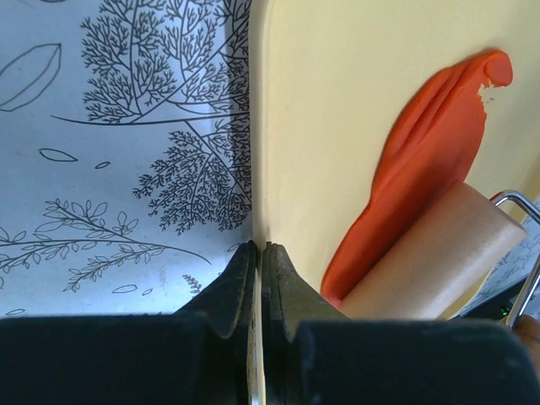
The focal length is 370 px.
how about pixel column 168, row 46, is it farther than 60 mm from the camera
Yes
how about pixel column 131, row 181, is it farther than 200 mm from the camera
No
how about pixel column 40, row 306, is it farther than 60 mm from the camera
Yes
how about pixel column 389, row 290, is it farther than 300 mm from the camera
No
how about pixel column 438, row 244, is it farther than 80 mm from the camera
Yes
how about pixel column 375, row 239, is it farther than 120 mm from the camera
Yes
